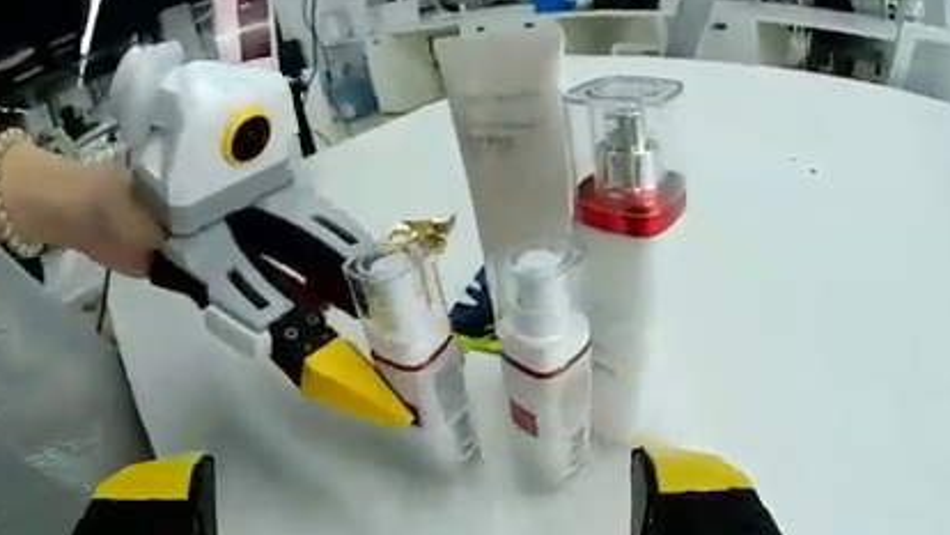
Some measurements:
Any idea how wide the white bottle at pixel <544, 324> is? [millimetres] A rough figure will do. Just the number. -> 31
What depth does the camera see the white bottle at pixel <544, 324> at? [millimetres] A rough figure will do. Just the number. -> 157
